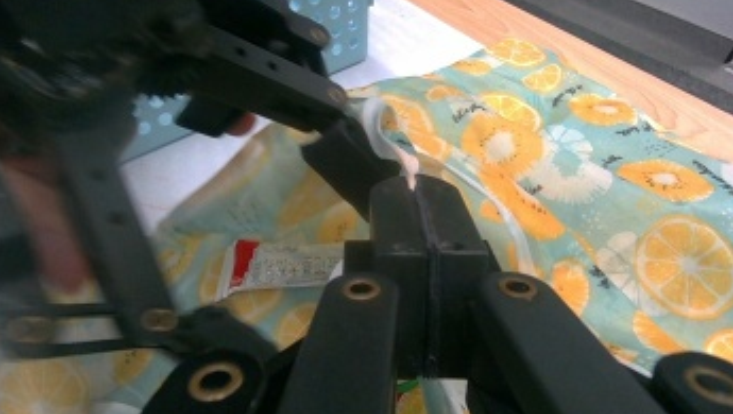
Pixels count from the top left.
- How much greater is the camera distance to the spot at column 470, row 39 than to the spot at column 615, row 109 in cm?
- approx. 8.6 cm
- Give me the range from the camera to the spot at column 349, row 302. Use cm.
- approx. 6.9 cm
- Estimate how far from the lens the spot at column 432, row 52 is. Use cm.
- approx. 38.3 cm
